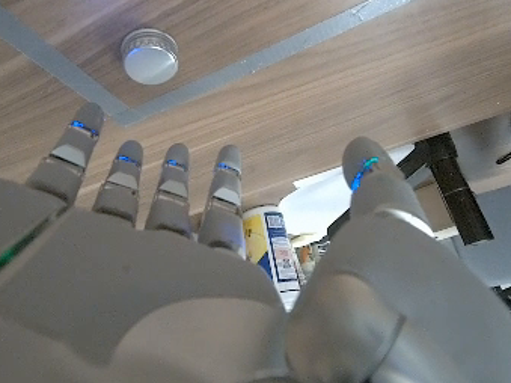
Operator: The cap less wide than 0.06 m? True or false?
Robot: true
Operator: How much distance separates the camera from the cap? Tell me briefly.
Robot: Roughly 0.225 m from the viewpoint.
